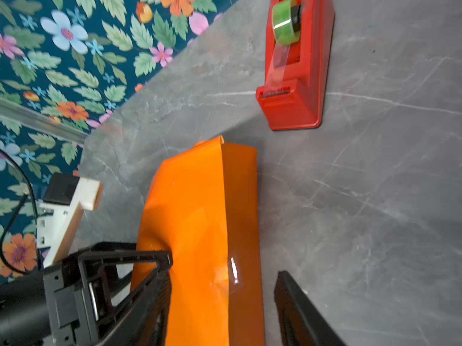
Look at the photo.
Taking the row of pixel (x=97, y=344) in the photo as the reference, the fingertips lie above it.
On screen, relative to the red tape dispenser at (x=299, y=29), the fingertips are lower.
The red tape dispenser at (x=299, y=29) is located 23.4 centimeters from the end effector's fingertips.
